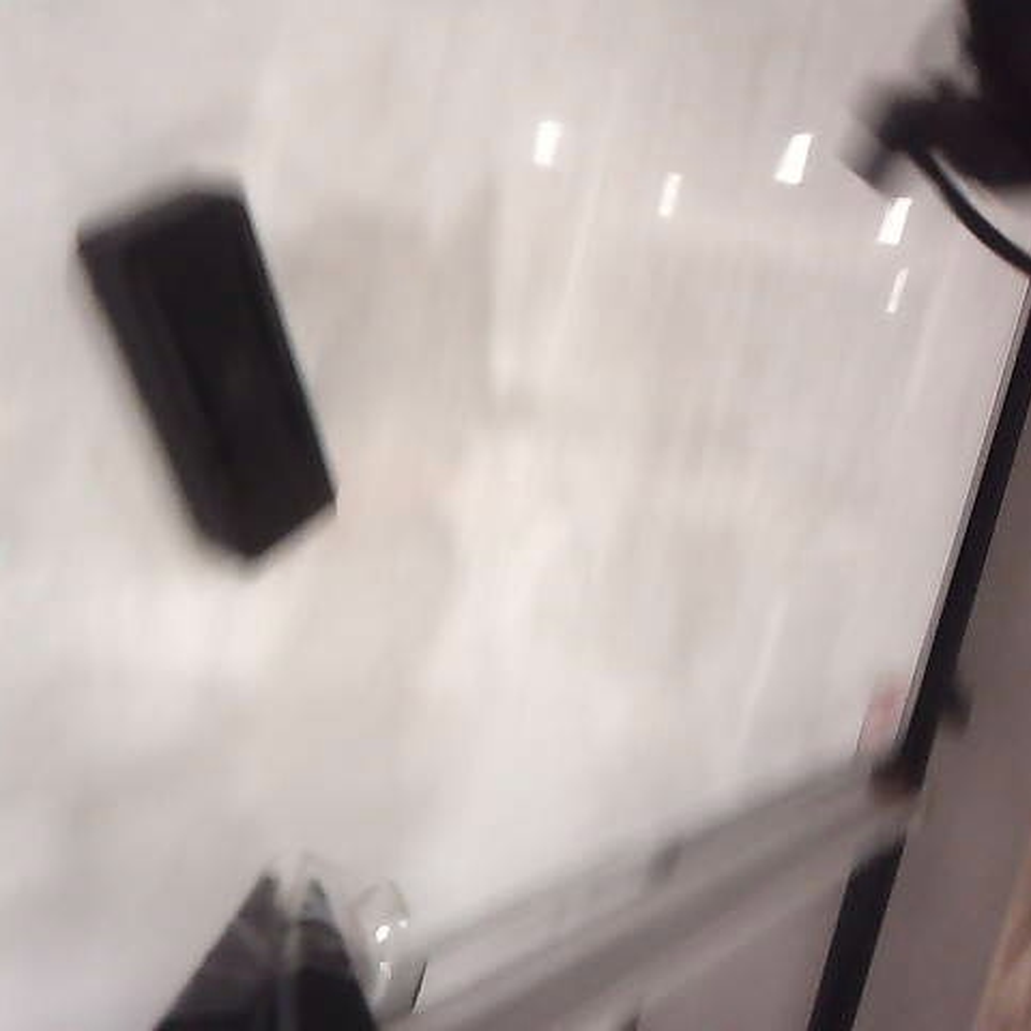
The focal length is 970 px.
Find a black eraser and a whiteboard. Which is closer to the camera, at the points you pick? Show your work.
Black eraser: at (202, 364), depth ≈ 31.7 cm
Whiteboard: at (574, 538), depth ≈ 52.7 cm
Compare the depths: 31.7 < 52.7
Closer to the camera: black eraser
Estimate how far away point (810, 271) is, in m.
0.62
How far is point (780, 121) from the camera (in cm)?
54.5
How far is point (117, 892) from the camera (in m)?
0.39
